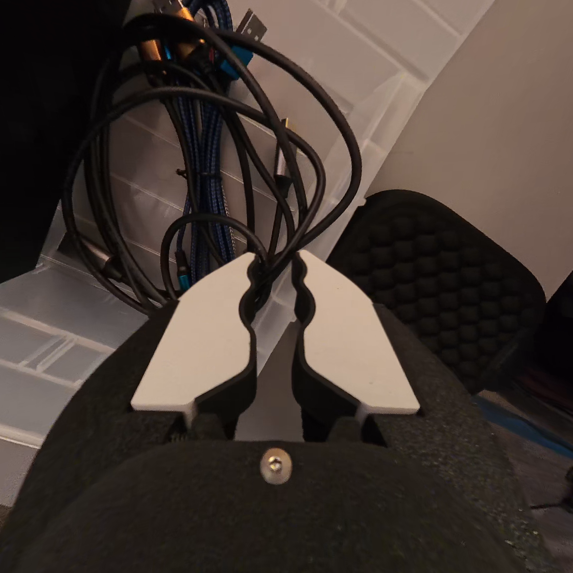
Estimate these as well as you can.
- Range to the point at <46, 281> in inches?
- 6.6 in
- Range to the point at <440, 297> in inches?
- 8.0 in
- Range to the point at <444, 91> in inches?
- 6.8 in
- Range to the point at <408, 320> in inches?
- 8.1 in
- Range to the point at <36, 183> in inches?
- 5.3 in
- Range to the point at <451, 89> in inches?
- 6.8 in
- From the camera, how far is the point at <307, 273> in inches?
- 4.3 in
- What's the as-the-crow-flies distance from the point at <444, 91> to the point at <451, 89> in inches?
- 0.2 in
